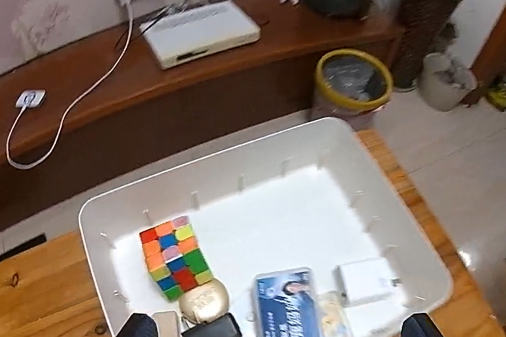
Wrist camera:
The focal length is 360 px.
- What's the actual width across the colour cube?
1) 3.5 cm 2) 5.0 cm
- 2)
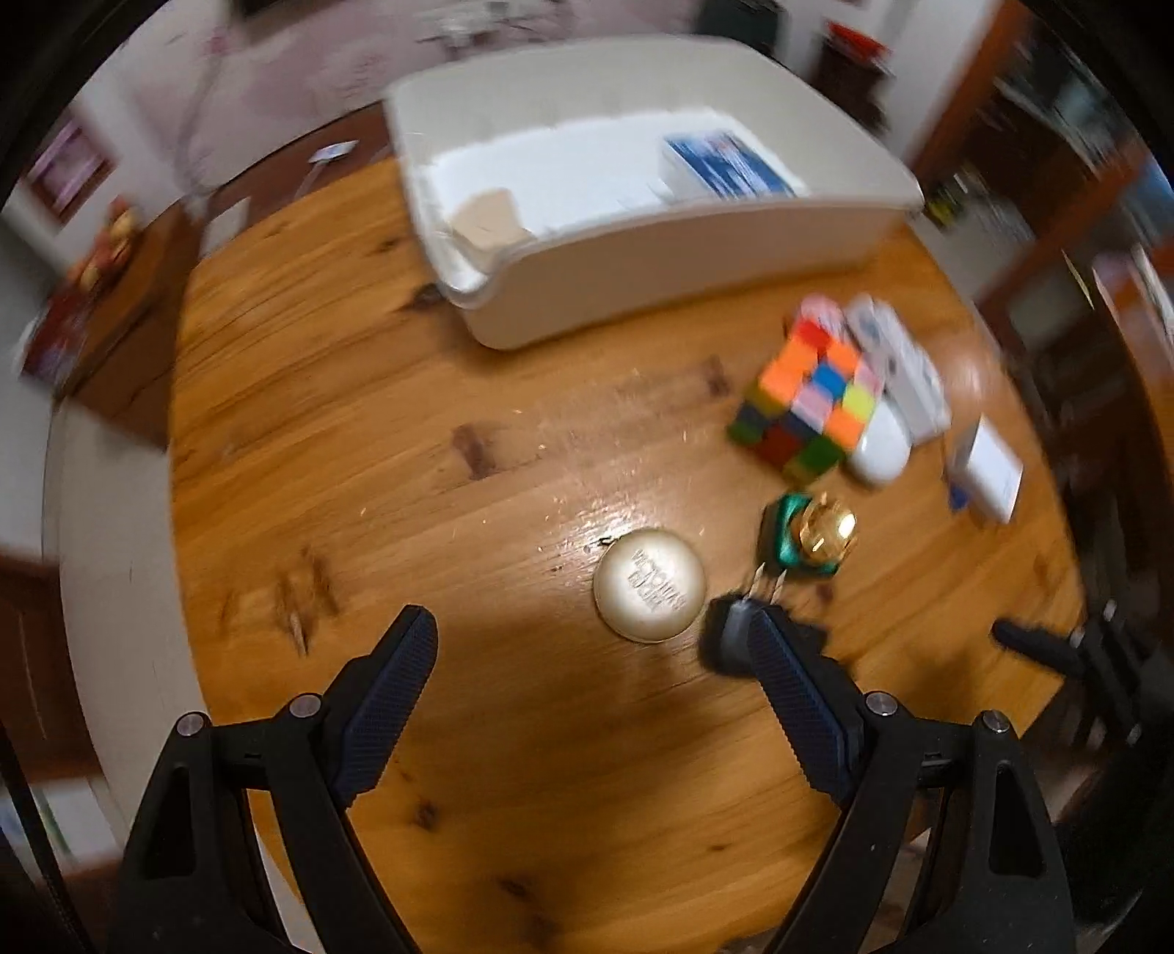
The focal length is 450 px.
- What's the actual width across the round lid at (650,577)?
1) 1.3 cm 2) 0.7 cm 3) 2.5 cm 4) 4.8 cm
- 4)
